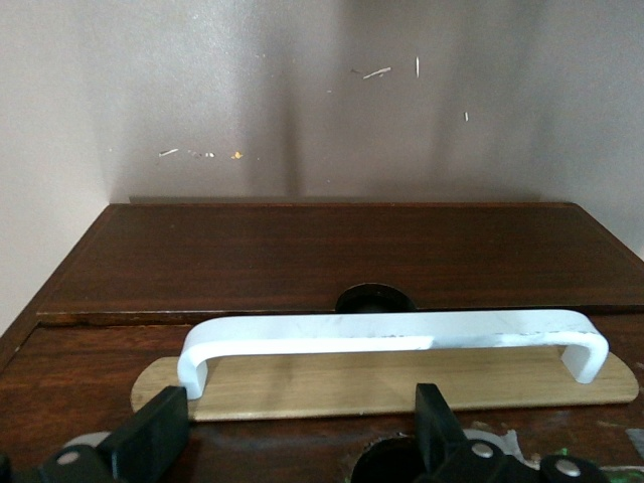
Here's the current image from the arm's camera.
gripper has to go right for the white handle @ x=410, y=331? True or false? true
